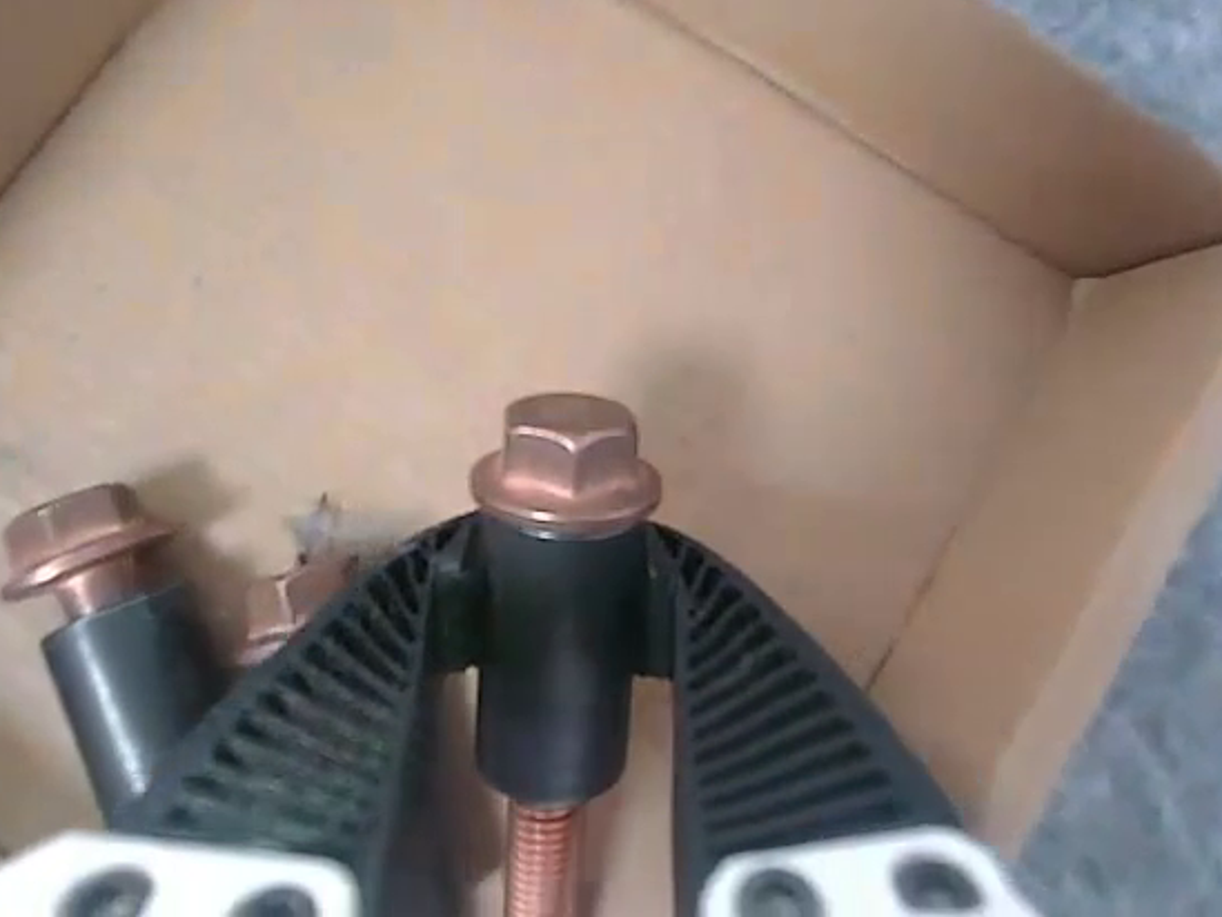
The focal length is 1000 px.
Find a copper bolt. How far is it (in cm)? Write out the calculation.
Location: (76, 544)
Opposite edges: (65, 495), (103, 609)
Apparent size = √((103 - 65)² + (609 - 495)²) = 120 px
Actual size ≈ 1.8 cm
Distance from the camera = focal length × actual size / apparent size = 1000 × 1.8 / 120 = 15.0 cm
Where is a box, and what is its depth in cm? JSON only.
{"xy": [446, 139], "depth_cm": 18.8}
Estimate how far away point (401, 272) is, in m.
0.184
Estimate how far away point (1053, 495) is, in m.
0.177
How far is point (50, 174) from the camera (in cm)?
17.9
